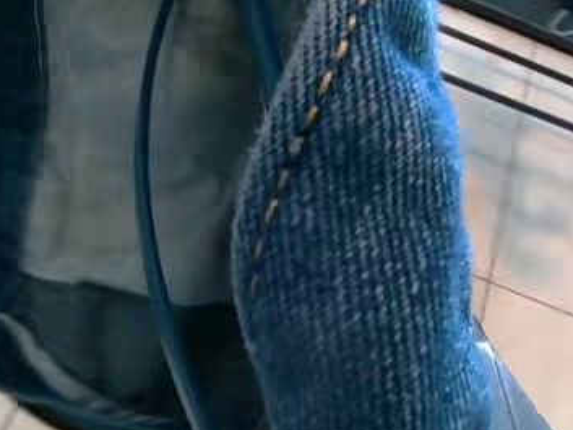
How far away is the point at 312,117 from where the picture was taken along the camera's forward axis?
0.061 metres

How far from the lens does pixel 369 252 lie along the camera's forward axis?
0.059 metres

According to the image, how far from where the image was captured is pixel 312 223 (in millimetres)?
60

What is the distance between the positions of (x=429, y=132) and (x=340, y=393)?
0.083 feet

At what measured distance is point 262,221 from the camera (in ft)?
0.204

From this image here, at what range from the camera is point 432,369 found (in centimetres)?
5.7

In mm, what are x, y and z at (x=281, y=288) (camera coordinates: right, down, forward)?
(0, 7, 62)

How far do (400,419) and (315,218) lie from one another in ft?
0.063

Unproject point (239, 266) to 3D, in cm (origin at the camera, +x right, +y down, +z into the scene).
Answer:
(-0.5, 0.5, 6.5)

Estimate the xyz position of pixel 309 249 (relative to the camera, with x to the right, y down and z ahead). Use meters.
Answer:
(0.002, 0.003, 0.060)

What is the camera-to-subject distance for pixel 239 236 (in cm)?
6.5

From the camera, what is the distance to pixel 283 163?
0.200ft

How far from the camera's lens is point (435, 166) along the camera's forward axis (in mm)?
60

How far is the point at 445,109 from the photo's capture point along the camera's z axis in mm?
65
